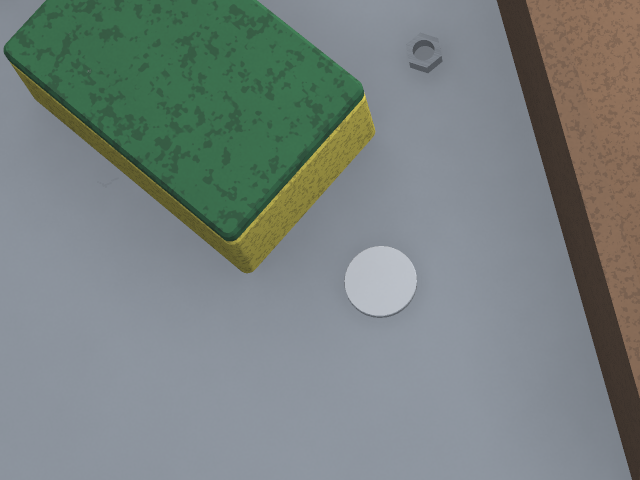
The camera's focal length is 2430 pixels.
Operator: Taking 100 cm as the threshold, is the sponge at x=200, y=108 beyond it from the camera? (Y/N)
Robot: N
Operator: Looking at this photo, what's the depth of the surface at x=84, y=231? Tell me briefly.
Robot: About 70.9 cm from the camera.
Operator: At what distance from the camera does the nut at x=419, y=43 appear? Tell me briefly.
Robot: Roughly 71.0 cm from the viewpoint.
